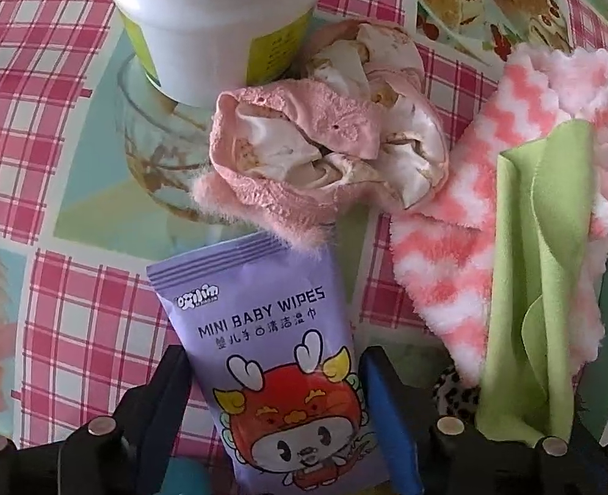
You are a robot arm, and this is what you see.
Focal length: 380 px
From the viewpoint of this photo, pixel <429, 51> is 0.146 meters away.
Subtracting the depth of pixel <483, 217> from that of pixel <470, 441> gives -0.045 meters.
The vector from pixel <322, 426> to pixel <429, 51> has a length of 0.157 meters.
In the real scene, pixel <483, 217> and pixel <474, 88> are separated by 0.074 meters, point to point.
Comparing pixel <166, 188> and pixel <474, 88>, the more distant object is pixel <474, 88>.
